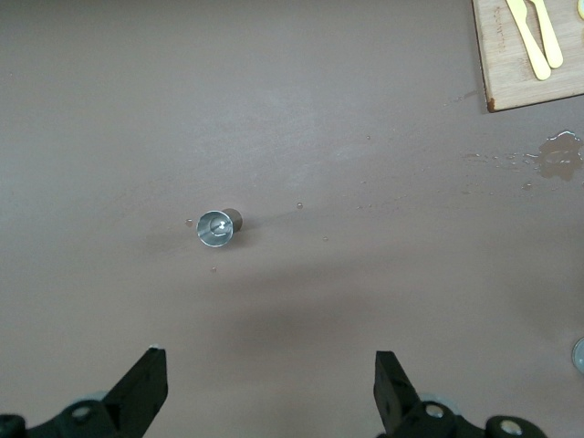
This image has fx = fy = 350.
TCP aim correction toward the small metal jigger at pixel (x=217, y=225):
0.095 metres to the left and 0.030 metres up
the small metal jigger at pixel (x=217, y=225) depth from viewpoint:
0.479 metres
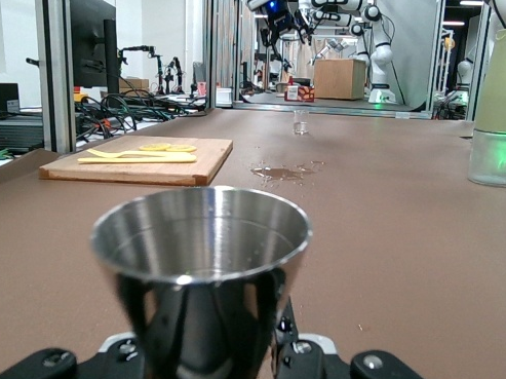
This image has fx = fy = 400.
TCP aim correction toward the jigger:
0.005 metres to the left and 0.034 metres up
the jigger depth from viewpoint:
0.126 metres
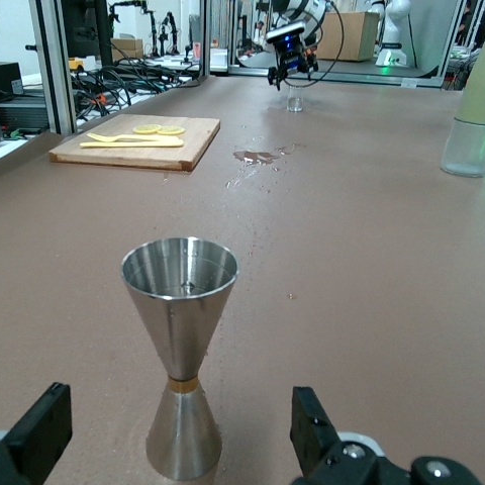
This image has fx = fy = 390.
TCP aim correction toward the jigger:
0.002 metres to the left and 0.047 metres up
the jigger depth from viewpoint:
0.178 metres
